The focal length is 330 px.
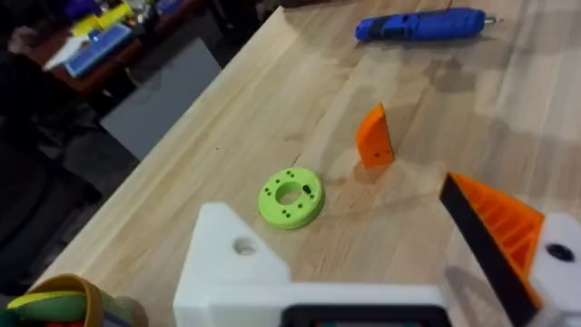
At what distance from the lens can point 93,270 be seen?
1.671ft

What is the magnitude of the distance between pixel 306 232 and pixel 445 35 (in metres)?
0.386

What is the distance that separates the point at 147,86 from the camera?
1518mm

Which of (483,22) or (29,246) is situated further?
(29,246)

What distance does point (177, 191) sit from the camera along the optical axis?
55.1 cm

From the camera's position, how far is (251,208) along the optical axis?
47.0 cm

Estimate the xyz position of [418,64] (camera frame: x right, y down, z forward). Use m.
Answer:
(0.210, -0.166, 0.534)

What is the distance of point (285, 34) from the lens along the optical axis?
756 mm

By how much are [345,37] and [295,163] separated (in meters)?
0.318

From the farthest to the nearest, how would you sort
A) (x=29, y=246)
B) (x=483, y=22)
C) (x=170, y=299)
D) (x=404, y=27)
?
(x=29, y=246) > (x=404, y=27) > (x=483, y=22) > (x=170, y=299)

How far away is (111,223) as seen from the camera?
0.561 meters

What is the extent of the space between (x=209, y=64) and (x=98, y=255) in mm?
1345

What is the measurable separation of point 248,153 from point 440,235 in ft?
1.030

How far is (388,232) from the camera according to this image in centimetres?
37.3

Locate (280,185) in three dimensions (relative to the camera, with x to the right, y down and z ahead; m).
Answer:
(-0.011, 0.026, 0.450)

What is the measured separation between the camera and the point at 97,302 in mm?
346

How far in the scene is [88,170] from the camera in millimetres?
2364

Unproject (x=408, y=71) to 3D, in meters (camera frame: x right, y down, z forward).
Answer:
(0.194, -0.153, 0.531)

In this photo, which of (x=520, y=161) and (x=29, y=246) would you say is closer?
(x=520, y=161)

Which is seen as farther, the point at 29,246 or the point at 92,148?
the point at 92,148

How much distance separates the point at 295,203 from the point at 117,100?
1363mm

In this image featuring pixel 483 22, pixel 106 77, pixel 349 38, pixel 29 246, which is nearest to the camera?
pixel 483 22

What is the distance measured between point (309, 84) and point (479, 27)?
280 mm
